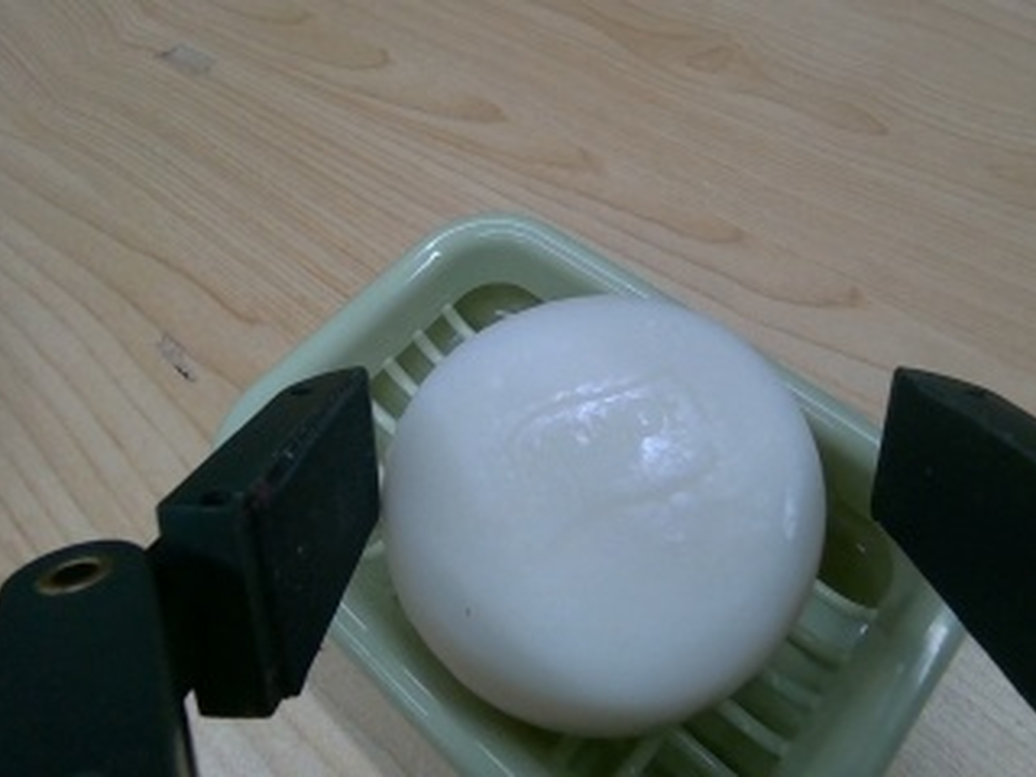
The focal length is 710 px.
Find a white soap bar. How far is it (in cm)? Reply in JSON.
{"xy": [607, 474], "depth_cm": 9.1}
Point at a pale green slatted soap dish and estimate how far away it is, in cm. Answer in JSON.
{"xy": [820, 717], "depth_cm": 10.6}
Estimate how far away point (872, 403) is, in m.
0.16
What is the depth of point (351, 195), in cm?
20.1
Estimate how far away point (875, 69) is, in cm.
21.2
